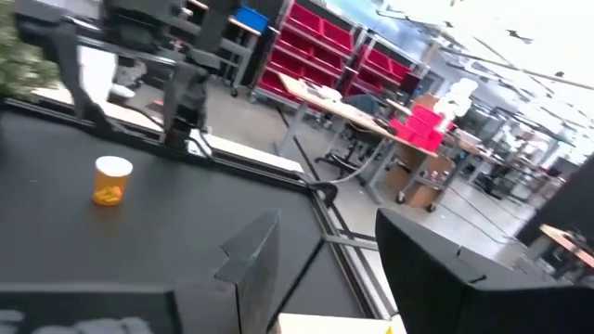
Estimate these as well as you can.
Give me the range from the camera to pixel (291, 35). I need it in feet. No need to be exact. 14
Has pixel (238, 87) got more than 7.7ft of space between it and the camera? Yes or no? Yes.
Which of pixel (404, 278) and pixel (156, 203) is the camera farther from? pixel (156, 203)
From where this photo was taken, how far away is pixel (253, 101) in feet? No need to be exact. 15
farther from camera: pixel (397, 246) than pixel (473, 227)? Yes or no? No.
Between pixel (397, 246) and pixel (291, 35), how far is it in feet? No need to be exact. 15
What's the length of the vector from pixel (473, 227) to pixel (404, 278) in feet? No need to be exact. 14
